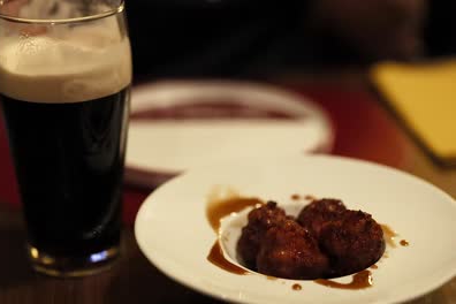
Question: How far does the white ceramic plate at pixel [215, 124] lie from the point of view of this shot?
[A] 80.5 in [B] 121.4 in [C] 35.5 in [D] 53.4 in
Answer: [C]

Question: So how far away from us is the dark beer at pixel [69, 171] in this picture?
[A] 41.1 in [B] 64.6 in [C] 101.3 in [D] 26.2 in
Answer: [D]

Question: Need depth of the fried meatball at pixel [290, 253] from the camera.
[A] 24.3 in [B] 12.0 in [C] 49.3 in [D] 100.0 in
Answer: [A]

